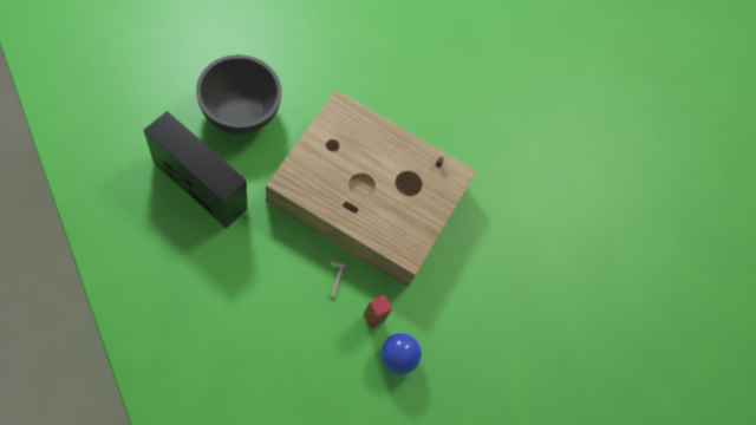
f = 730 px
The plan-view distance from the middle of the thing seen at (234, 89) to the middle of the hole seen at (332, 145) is 12 cm.
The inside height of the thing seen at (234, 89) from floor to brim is 4 cm.
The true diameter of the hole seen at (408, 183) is 3 cm.
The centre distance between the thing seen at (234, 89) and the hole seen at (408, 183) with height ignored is 22 cm.
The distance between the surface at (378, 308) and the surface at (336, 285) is 7 cm.
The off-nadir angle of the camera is 24°.
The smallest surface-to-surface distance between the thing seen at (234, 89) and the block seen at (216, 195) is 3 cm.
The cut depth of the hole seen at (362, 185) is 1 cm.
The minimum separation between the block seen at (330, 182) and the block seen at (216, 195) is 2 cm.
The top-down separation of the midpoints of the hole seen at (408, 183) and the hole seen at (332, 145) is 9 cm.
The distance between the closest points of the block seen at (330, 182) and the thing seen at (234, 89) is 4 cm.
